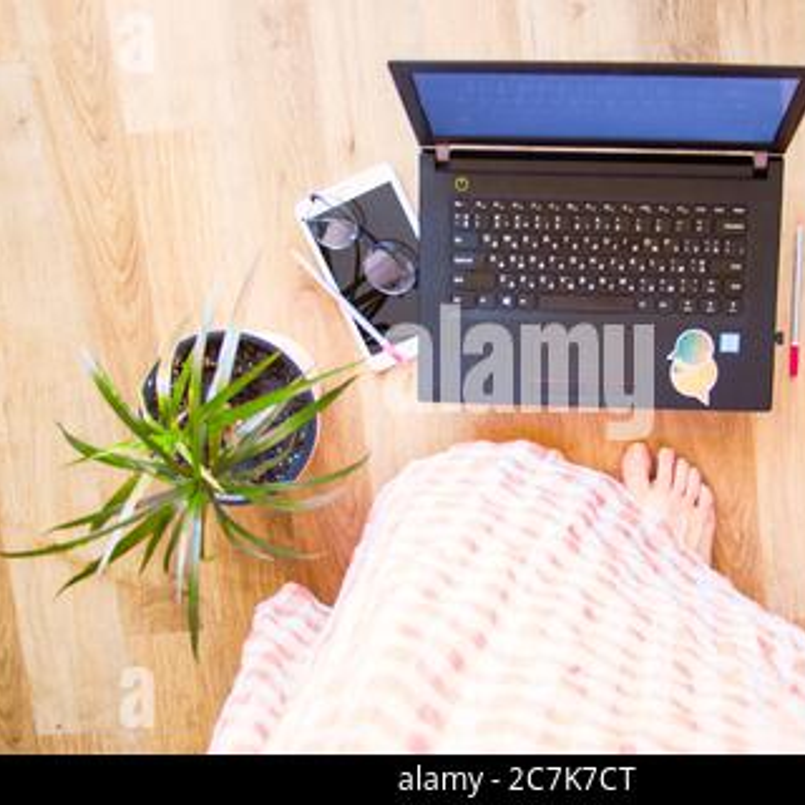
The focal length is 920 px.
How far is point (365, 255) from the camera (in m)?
1.070
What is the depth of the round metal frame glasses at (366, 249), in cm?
106.7
